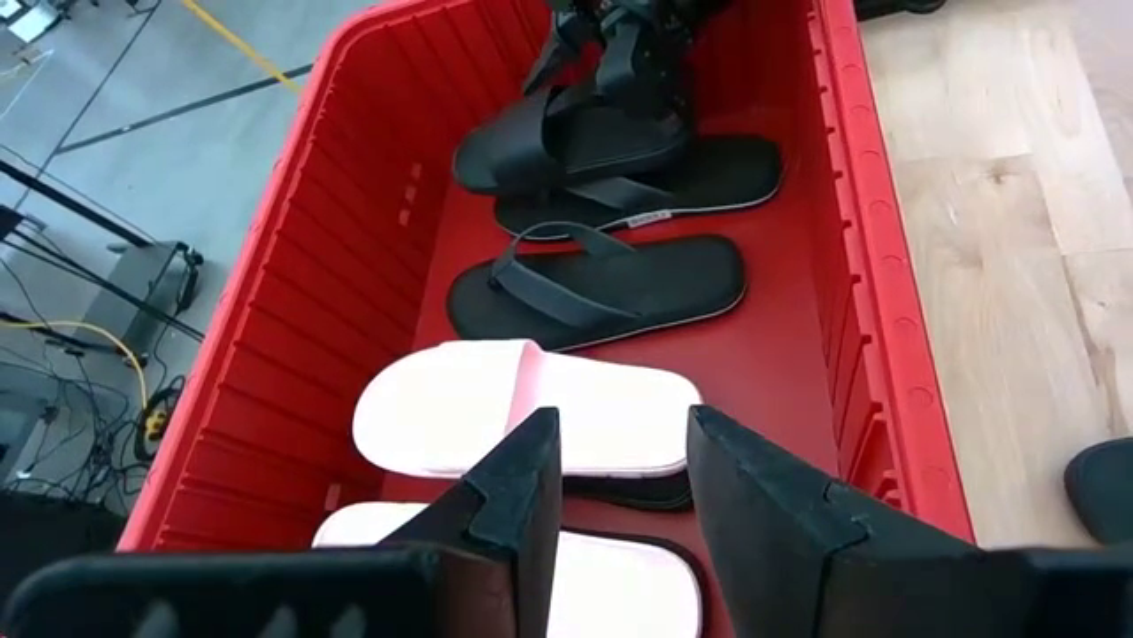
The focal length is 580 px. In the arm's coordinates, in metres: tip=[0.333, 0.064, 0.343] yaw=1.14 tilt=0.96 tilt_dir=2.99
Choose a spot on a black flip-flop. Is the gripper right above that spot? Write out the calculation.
Black flip-flop: at (569, 300)
Where the gripper would land: (778, 604)
Error right in the image ≈ -0.136 m
Error up in the image ≈ 0.255 m
Image right, in the arm's axes = (cos(yaw), sin(yaw)) = (cos(1.14), sin(1.14)) = (0.418, 0.909)
Image up, in the arm's axes = (-sin(yaw), cos(yaw)) = (-0.909, 0.418)
Move = error right × image right + error up × image up = -0.136 × (0.418, 0.909) + 0.255 × (-0.909, 0.418) = (-0.289, -0.017) m
Target = tip + move = (0.333, 0.064) + (-0.289, -0.017) = (0.044, 0.047) m
Length of the move = √((-0.289)² + (-0.017)²) = 0.289 m
Lined up (within 0.02 m)? 0.289 ≥ 0.02, so no
